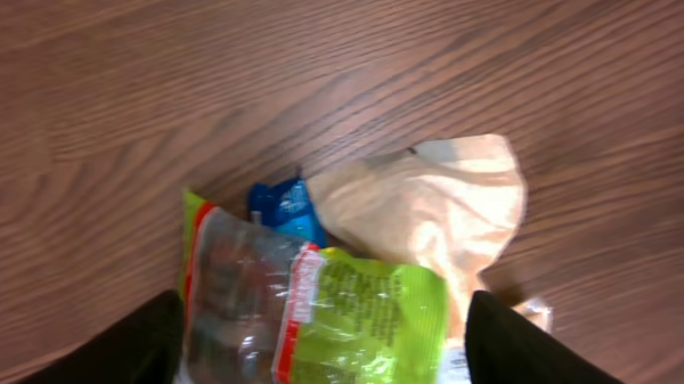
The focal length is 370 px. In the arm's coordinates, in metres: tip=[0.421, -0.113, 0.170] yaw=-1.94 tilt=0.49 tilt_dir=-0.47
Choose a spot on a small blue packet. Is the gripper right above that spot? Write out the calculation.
Small blue packet: pixel (279, 203)
Where the gripper would land: (307, 244)
Offset right in the picture ≈ -0.017 m
Offset up in the picture ≈ 0.024 m
Picture right, in the arm's axes = (cos(yaw), sin(yaw)) = (cos(-1.94), sin(-1.94)) = (-0.361, -0.933)
Picture up, in the arm's axes = (-sin(yaw), cos(yaw)) = (0.933, -0.361)
Move = offset right × picture right + offset up × picture up = -0.017 × (-0.361, -0.933) + 0.024 × (0.933, -0.361) = (0.029, 0.007) m
Goal = tip + move = (0.421, -0.113) + (0.029, 0.007) = (0.450, -0.106) m
Distance to move = √(0.029² + 0.007²) = 0.030 m
Lined up (within 0.02 m)? 0.030 ≥ 0.02, so no
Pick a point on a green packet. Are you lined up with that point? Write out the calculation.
Green packet: pixel (308, 315)
Where the gripper would land: (307, 244)
Offset right in the picture ≈ 0.001 m
Offset up in the picture ≈ -0.039 m
Picture right, in the arm's axes = (cos(yaw), sin(yaw)) = (cos(-1.94), sin(-1.94)) = (-0.361, -0.933)
Picture up, in the arm's axes = (-sin(yaw), cos(yaw)) = (0.933, -0.361)
Move = offset right × picture right + offset up × picture up = 0.001 × (-0.361, -0.933) + (-0.039) × (0.933, -0.361) = (-0.037, 0.013) m
Goal = tip + move = (0.421, -0.113) + (-0.037, 0.013) = (0.384, -0.100) m
Distance to move = √((-0.037)² + 0.013²) = 0.039 m
Lined up (within 0.02 m)? 0.039 ≥ 0.02, so no
